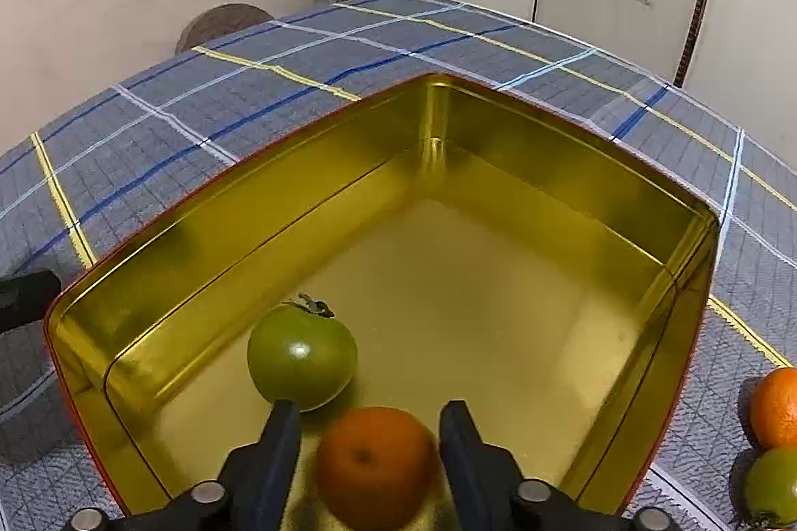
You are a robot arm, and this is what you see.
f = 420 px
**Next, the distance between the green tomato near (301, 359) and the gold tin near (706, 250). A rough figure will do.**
Approx. 17 centimetres.

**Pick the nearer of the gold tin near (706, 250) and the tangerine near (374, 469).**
The tangerine.

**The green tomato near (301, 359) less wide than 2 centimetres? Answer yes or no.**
No.

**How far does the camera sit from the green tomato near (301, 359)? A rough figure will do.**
Approx. 13 centimetres.

